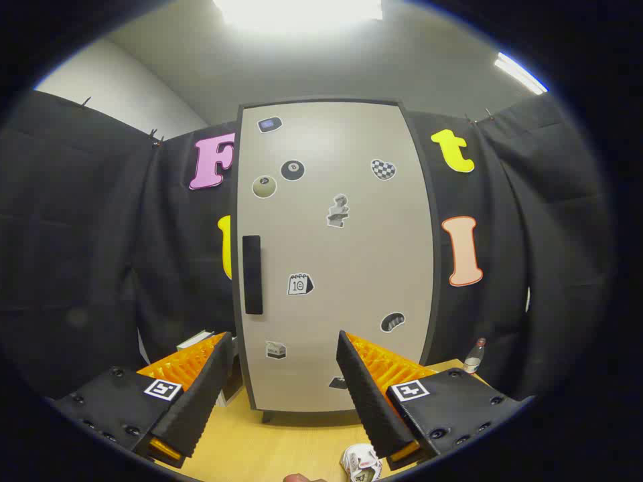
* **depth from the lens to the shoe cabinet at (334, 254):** 37.0 cm
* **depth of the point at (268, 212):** 37.7 cm
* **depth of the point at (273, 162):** 38.6 cm
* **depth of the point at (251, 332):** 36.7 cm
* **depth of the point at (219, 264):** 80.8 cm
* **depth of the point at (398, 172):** 37.9 cm
